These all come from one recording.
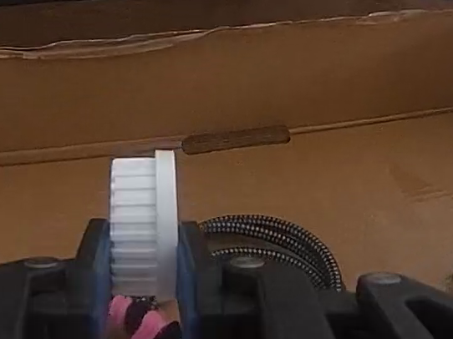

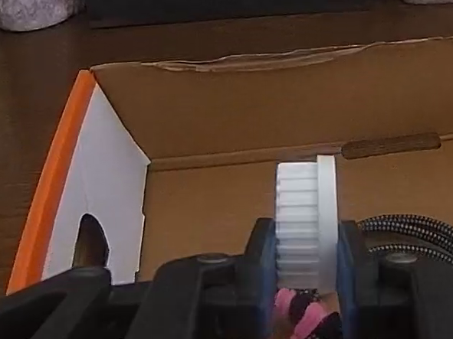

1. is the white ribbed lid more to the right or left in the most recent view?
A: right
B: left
A
